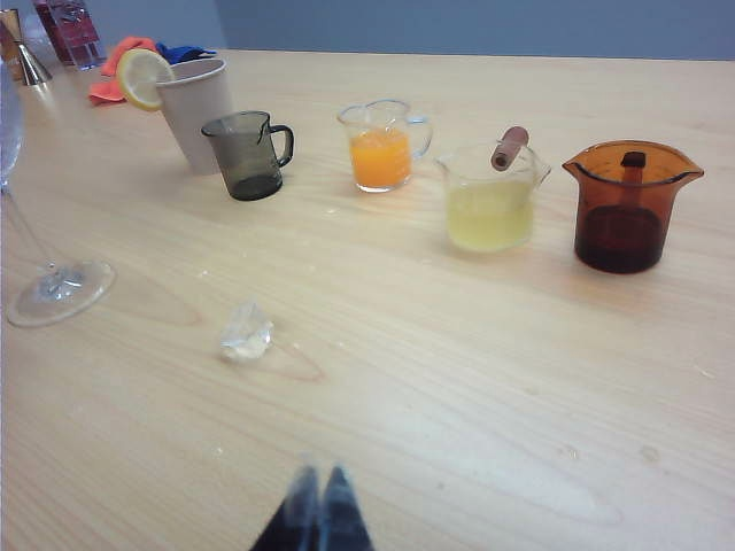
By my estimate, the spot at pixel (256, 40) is 246.8 centimetres from the camera.
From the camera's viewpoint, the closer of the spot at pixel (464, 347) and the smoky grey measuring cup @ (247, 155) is the spot at pixel (464, 347).
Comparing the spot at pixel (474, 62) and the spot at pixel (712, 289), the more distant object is the spot at pixel (474, 62).
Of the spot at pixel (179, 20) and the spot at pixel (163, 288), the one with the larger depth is the spot at pixel (179, 20).
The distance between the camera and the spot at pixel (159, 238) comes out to 42.8 centimetres.
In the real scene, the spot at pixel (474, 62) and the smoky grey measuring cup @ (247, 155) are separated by 39.4 centimetres, point to point.
